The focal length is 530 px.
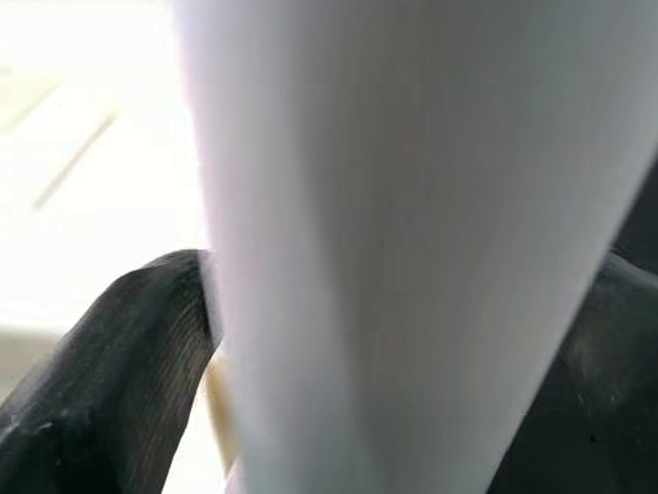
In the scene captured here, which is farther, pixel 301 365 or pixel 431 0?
pixel 301 365

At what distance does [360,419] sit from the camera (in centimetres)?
6.1

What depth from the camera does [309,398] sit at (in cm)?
6.4

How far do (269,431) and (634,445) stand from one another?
46 mm

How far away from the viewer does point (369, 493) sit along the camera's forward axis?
67mm

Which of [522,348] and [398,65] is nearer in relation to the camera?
[398,65]

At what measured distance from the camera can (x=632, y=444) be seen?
66 mm

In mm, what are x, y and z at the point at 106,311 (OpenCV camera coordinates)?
(-28, 8, 66)

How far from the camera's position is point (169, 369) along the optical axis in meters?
0.068

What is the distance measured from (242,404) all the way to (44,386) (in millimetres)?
25

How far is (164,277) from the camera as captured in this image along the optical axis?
0.235ft

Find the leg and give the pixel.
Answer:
(406, 179)

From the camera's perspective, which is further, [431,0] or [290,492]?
[290,492]

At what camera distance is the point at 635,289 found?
6.8cm

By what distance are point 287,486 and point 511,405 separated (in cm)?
3.2

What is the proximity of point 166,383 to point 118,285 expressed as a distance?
0.015m

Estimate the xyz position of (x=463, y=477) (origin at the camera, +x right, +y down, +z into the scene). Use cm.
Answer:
(1.8, 3.1, 7.0)

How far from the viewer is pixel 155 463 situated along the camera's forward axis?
2.59 inches
